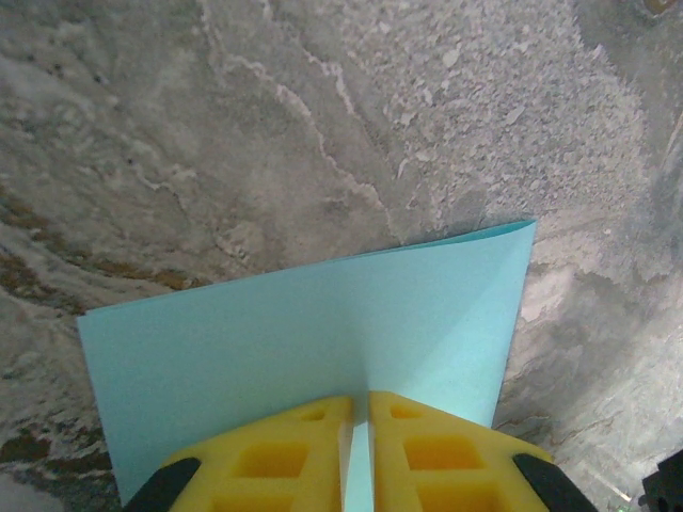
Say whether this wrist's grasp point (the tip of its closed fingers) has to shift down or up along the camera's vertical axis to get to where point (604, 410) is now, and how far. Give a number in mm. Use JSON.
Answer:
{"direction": "down", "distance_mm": 37}

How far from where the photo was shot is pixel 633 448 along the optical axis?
24.9 centimetres

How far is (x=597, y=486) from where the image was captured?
235 millimetres

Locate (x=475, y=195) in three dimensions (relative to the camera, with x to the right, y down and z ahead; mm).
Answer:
(28, -13, 91)

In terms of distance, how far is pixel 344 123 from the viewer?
6.7 centimetres

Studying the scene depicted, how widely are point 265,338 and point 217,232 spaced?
0.071 feet

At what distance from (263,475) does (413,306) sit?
0.144ft

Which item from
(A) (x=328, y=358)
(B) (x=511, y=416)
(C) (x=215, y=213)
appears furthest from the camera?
(B) (x=511, y=416)

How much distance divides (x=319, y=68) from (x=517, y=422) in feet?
0.442

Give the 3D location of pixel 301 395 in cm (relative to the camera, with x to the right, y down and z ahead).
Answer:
(-0.9, 2.7, 8.2)

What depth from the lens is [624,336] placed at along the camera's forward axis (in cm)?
17.3

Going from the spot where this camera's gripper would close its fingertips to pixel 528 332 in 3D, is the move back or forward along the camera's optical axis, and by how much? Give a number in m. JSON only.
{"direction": "forward", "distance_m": 0.033}

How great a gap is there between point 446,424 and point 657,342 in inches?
7.36

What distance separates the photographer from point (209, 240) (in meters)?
0.062

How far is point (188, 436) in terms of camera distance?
71 millimetres

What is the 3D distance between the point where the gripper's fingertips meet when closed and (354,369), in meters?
0.012

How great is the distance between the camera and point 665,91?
0.395 feet

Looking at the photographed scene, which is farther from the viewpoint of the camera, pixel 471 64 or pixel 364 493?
pixel 364 493

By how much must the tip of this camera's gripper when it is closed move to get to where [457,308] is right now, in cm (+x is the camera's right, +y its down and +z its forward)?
(2.5, -2.3, 0.7)

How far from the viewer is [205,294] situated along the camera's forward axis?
64 millimetres

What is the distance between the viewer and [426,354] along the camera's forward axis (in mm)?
100

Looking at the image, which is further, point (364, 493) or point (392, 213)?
point (364, 493)

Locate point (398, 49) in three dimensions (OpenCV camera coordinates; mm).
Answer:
(8, -34, 68)

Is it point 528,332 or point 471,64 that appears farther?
point 528,332

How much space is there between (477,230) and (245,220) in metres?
0.055

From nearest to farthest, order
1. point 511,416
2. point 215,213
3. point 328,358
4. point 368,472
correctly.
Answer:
point 215,213, point 328,358, point 368,472, point 511,416

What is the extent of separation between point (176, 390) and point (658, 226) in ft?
0.555
